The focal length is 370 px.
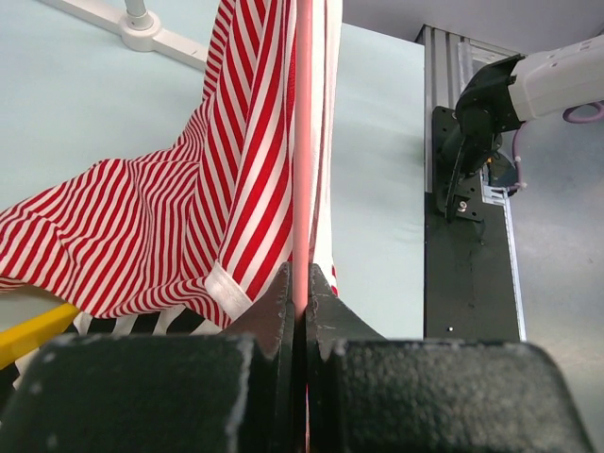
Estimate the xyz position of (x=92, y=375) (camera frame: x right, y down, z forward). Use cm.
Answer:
(-1.9, 1.3, 3.2)

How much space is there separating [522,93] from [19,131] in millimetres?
583

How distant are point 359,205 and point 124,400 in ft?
1.52

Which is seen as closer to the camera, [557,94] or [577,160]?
[557,94]

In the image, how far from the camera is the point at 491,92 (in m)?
0.41

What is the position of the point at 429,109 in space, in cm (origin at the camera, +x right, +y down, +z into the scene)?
(20.0, -19.2, 58.9)

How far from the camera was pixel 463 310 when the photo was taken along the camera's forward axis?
442 mm

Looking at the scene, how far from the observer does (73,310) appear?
12.32 inches

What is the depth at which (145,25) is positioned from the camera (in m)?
0.52

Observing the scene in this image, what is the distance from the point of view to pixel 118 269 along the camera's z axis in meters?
0.34

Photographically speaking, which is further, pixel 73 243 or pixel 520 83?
pixel 520 83

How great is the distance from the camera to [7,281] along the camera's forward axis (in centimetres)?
34.0

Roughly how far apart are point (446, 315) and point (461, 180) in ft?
0.65

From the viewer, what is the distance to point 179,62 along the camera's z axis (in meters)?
0.54

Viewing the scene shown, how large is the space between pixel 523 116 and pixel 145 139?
451 mm

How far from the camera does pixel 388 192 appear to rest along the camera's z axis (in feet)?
1.65

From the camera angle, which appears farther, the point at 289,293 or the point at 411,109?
the point at 411,109

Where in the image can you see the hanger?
(302, 113)
